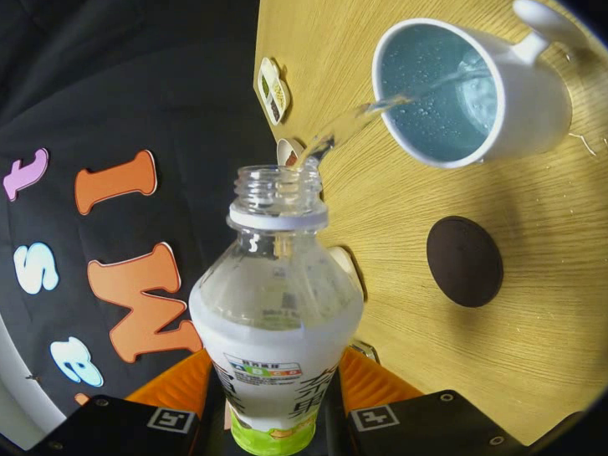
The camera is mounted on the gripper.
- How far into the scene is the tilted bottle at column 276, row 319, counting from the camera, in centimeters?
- Approximately 7.5 cm.
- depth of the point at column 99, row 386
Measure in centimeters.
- Approximately 59.7 cm.
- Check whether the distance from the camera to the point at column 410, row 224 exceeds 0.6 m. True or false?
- False.
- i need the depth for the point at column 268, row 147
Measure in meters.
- Approximately 0.789 m.
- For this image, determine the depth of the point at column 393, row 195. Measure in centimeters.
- Approximately 33.6 cm.
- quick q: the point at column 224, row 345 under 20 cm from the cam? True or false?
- True.
